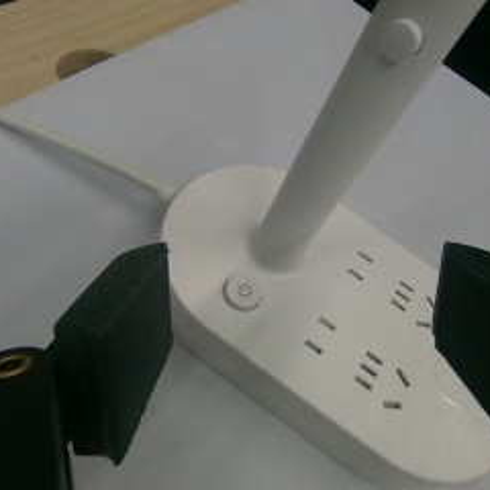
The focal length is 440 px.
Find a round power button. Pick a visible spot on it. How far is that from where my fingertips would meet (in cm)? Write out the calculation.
Where the fingertips would meet: at (301, 274), depth ≈ 11.4 cm
Round power button: at (239, 292), depth ≈ 18.0 cm
Forward = object depth − fingertip depth = 18.0 − 11.4 = 6.6 cm
Right of the fingertips ≈ -1.9 cm
Down from the fingertips ≈ 1.2 cm
Total distance = √(forward² + right² + down²) = √(6.6² + (-1.9)² + 1.2²) = 7.0 cm
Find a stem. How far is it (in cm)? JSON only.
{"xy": [341, 154], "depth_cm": 13.7}
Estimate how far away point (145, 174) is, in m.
0.217
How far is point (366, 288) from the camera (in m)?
0.203
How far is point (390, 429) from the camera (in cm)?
17.0
